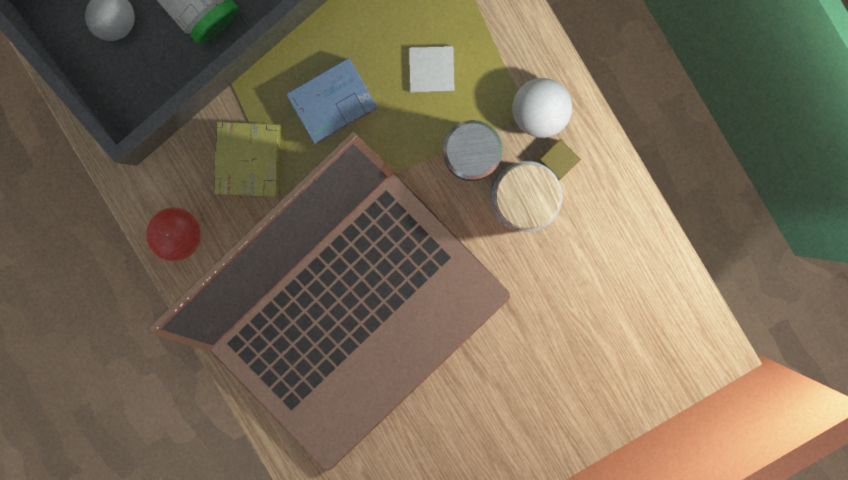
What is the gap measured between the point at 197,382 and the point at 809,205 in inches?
41.92

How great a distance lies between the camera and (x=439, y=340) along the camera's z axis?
1820mm

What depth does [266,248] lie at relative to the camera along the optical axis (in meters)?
1.696

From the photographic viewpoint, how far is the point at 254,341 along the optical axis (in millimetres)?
1822

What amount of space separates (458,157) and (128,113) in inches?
16.30

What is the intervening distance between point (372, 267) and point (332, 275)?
4.8 cm

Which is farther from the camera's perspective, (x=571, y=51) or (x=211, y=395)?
(x=211, y=395)

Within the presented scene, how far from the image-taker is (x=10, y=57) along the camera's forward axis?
8.613 ft

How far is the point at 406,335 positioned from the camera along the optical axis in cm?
182.0

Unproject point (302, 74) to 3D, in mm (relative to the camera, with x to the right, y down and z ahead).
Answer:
(-145, -197, 1828)

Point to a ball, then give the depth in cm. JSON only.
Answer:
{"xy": [542, 107], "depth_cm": 175.4}

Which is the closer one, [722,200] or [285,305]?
[285,305]

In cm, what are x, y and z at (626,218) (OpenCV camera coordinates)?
(24.1, -2.6, 182.8)

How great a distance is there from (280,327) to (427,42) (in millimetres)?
381

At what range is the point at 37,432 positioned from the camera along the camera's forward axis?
2.638 m

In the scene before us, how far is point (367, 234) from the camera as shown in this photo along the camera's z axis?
5.963 ft

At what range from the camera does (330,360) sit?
1.822 meters

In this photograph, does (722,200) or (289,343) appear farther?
(722,200)
